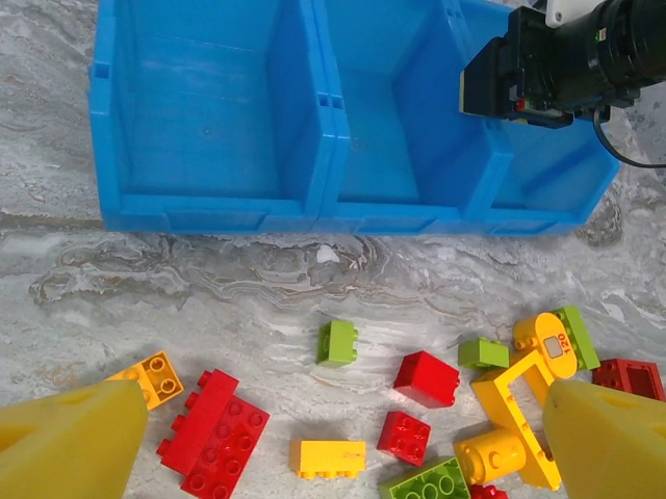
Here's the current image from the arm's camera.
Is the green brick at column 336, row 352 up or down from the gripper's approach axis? Down.
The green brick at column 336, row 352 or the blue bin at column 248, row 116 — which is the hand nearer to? The green brick.
